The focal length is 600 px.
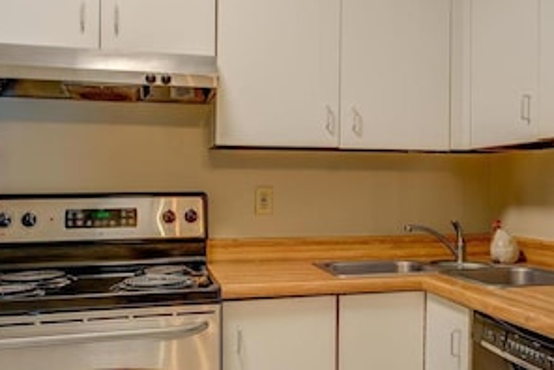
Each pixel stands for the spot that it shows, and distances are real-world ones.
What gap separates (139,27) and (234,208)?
779 millimetres

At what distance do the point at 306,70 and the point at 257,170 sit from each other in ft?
1.64

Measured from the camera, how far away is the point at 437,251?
261 cm

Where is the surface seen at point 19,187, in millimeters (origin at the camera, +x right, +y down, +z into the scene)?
(-924, 14, 2366)

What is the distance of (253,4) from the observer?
7.19 ft

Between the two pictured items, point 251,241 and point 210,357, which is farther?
point 251,241

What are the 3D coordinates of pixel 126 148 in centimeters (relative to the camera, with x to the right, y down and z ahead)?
(-56, -14, 243)

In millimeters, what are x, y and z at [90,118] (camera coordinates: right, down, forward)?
(-686, -248, 2409)

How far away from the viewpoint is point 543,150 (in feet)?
7.52

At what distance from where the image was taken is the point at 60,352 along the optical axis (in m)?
1.73

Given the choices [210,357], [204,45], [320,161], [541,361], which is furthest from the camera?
[320,161]

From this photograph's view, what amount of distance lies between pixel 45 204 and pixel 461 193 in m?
1.70

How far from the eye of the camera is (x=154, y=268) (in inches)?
90.1

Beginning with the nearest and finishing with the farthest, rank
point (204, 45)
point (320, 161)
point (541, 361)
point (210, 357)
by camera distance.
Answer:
point (541, 361)
point (210, 357)
point (204, 45)
point (320, 161)

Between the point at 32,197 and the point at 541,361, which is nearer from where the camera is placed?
the point at 541,361

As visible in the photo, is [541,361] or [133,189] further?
[133,189]

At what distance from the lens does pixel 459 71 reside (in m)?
2.32

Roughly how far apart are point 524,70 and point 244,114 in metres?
0.98

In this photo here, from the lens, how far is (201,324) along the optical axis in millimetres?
1785

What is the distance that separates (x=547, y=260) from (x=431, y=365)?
2.44 feet

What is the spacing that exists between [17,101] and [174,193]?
64 cm

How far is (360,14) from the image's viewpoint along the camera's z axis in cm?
226

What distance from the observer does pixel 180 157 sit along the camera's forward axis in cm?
246
